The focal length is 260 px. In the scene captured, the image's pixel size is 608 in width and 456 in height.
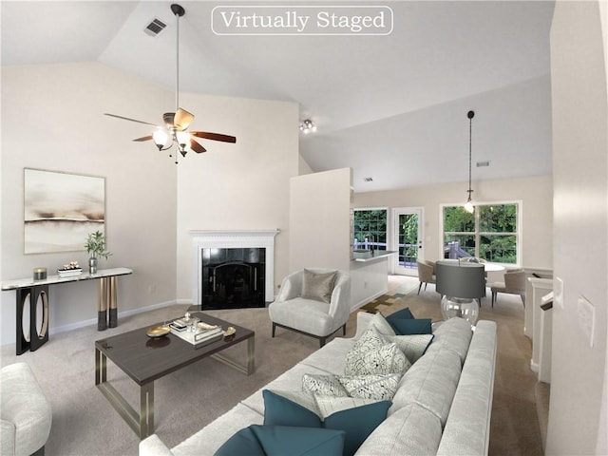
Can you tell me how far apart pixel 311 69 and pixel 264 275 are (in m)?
3.35

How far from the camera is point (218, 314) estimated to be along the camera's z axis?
421cm

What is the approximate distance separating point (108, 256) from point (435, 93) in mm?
5623

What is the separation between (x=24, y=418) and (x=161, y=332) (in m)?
0.98

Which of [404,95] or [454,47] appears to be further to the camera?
[404,95]

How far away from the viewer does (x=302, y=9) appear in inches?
109

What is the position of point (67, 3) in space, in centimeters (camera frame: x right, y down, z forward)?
(-223, -212, 248)

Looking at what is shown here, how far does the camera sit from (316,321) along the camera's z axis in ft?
9.28

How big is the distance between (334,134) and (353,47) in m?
2.73

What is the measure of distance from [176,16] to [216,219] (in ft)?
9.37

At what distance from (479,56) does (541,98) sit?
1.78 meters

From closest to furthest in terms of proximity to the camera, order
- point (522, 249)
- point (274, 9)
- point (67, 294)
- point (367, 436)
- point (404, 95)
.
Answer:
1. point (367, 436)
2. point (274, 9)
3. point (67, 294)
4. point (404, 95)
5. point (522, 249)

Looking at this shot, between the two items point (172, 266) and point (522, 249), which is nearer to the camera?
point (172, 266)

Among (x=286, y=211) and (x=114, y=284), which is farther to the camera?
(x=286, y=211)

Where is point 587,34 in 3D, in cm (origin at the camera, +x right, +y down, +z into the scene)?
(90, -62, 84)

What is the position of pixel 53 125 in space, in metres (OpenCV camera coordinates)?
(-3.21, -1.31, 3.37)

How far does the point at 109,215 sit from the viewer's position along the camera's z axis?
387 cm

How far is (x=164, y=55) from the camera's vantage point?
11.9ft

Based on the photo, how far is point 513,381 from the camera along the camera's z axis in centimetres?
241

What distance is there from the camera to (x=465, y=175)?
6398 millimetres

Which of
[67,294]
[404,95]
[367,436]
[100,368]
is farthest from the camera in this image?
[404,95]

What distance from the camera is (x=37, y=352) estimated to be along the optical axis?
288 cm

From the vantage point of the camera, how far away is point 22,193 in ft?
10.3
